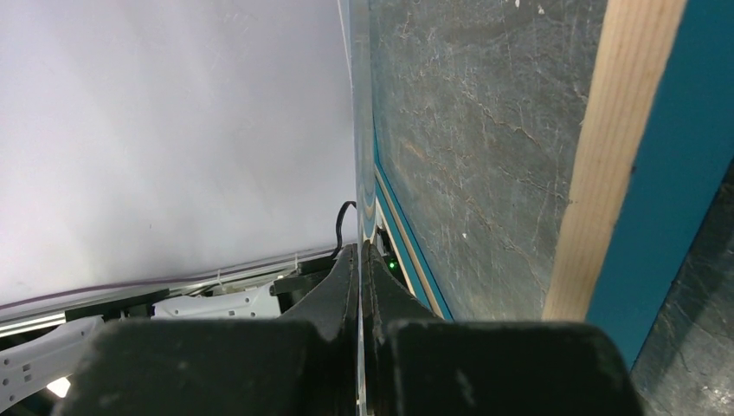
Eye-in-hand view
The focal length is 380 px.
[INFO] distance camera to the spot at column 663, row 264: 8.0cm
[INFO] range to the spot at column 652, row 152: 6.3cm
[INFO] nearer item, the spot at column 536, row 73 vs the spot at column 481, row 312: the spot at column 536, row 73
[INFO] depth to the spot at column 457, row 33: 17.1cm
